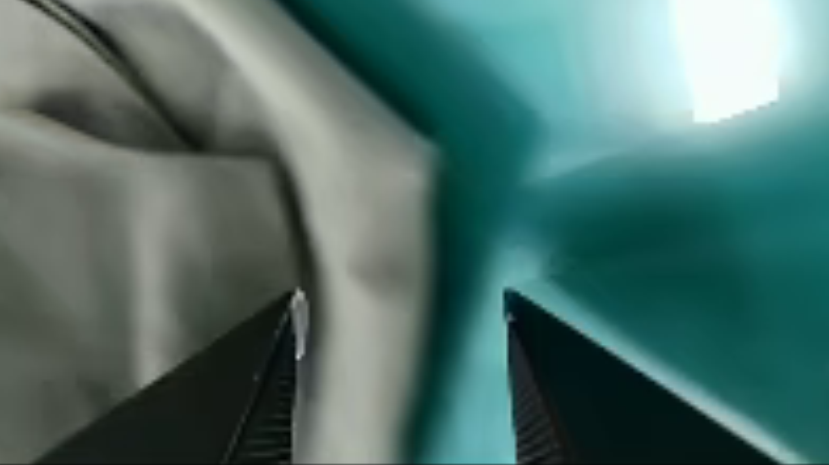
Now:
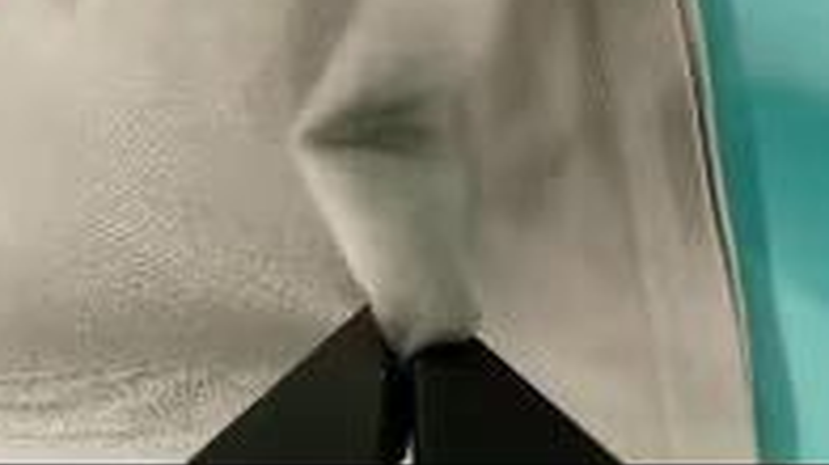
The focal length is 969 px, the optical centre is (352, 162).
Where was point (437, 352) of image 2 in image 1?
on the gripper
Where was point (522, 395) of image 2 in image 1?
on the gripper
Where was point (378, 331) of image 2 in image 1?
on the gripper
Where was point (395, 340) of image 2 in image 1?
on the gripper
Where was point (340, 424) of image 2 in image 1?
on the gripper
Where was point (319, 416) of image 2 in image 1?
on the gripper
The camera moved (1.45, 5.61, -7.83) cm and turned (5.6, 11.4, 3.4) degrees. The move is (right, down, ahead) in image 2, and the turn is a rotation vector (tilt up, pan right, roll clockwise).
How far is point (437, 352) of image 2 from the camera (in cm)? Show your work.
In image 1: it moves with the camera, so can't triangulate
Depth ≈ 16.3 cm
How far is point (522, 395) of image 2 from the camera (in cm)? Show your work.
In image 1: it moves with the camera, so can't triangulate
Depth ≈ 14.6 cm
